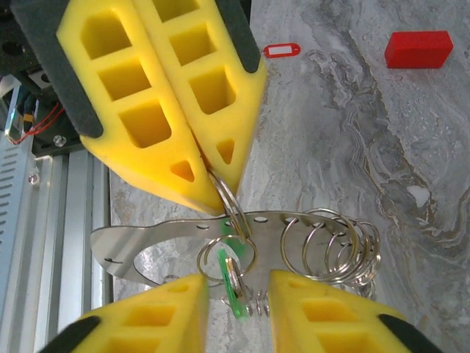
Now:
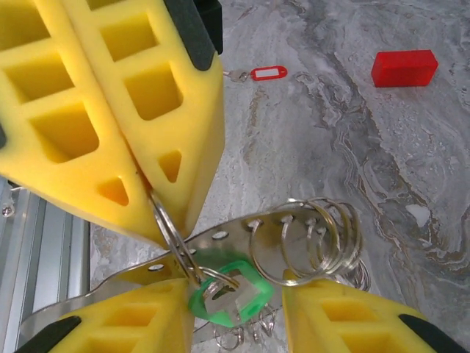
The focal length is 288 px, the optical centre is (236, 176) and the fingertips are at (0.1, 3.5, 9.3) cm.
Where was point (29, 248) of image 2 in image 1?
[54, 214]
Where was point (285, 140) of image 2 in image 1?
[295, 119]
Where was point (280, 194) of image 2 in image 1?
[288, 171]
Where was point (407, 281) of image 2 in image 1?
[401, 255]
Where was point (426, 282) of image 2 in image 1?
[419, 257]
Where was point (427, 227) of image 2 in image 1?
[425, 207]
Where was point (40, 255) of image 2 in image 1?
[65, 220]
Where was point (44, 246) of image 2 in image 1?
[68, 212]
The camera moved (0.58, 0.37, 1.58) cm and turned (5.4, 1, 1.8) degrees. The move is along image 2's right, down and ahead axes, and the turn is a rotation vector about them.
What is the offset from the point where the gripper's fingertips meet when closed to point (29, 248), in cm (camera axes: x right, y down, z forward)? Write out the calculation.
Same point in image 1: (54, 214)
Lens distortion: small, but the shift is too small to rely on once the turn is undone
Estimated depth ≈ 27.0 cm
Right of the camera ≈ -19.7 cm
Down from the camera ≈ 6.8 cm
From the fingertips = (right, down, depth) − fingertips = (-19.7, 6.8, 27.0) − (0.1, 3.5, 9.3) = (-19.8, 3.3, 17.7) cm
If I closed now, would that point be between the fingertips? no
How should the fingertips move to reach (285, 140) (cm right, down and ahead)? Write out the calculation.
Same point in image 1: (295, 119)
Lens distortion: small
Corrected for the turn = (295, 119) rotated by (-5.4, -1, -1.8) degrees = (288, 145)
Shift in y = 145 − 140 = 5 px, too small to triangulate
Estimated depth ≈ 31.4 cm
Right of the camera = (x − centre x) × depth / focal length = (285 − 236) × 31.4 / 288 = 5.3 cm
Down from the camera = (y − centre y) × depth / focal length = (140 − 176) × 31.4 / 288 = -3.9 cm
From the fingertips = (right, down, depth) − fingertips = (5.3, -3.9, 31.4) − (0.1, 3.5, 9.3) = (5.2, -7.4, 22.1) cm
If I closed now, would that point be between the fingertips? no
